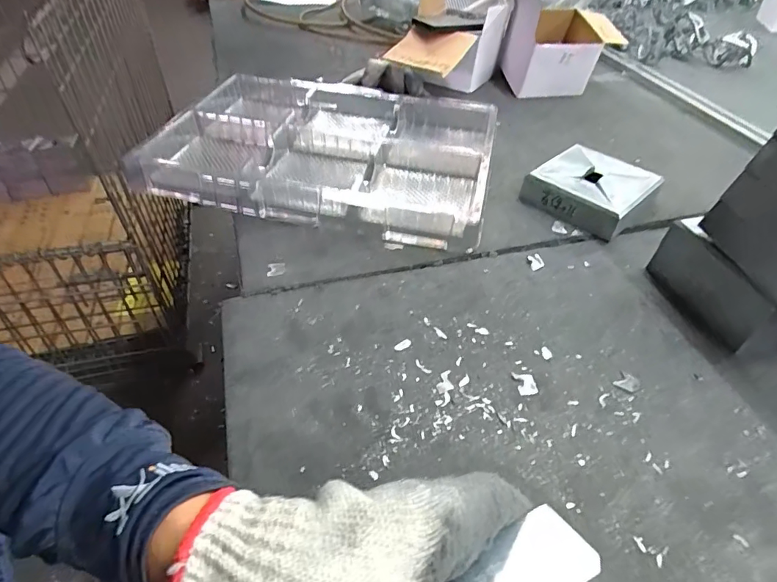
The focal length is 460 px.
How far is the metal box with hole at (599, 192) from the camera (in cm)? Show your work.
Edge pixels: (536, 167), (641, 215)
True size ≈ 15.3 cm
Size in the image = sqrt((641 - 536)^2 + (215 - 167)^2) = 115 px
Depth = focal length * true size / size in the image = 460 * 15.3 / 115 = 61.2 cm
